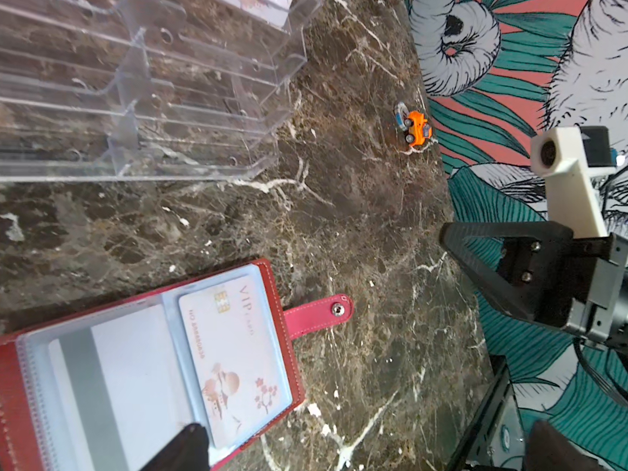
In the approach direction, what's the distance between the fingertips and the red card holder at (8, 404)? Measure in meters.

about 0.038 m

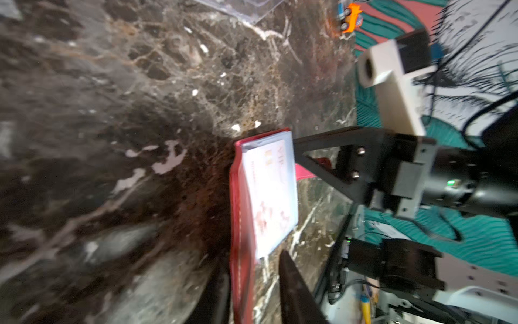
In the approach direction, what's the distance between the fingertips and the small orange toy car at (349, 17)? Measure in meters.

about 0.375 m

